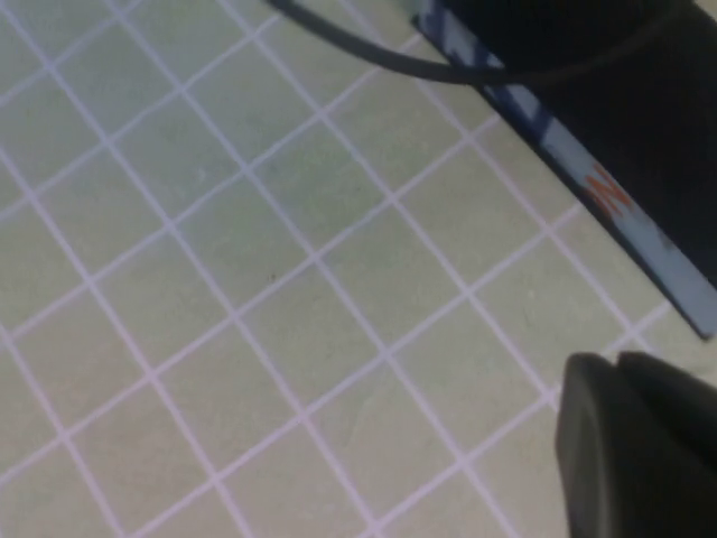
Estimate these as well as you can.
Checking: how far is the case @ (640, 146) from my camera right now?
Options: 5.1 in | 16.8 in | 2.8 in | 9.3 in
9.3 in
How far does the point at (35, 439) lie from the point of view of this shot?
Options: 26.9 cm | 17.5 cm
26.9 cm
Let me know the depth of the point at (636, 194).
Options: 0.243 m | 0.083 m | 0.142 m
0.243 m
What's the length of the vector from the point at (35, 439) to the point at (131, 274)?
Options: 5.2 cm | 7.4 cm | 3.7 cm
7.4 cm
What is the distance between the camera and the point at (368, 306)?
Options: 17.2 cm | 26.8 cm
26.8 cm
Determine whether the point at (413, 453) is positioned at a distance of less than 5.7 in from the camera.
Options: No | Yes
No
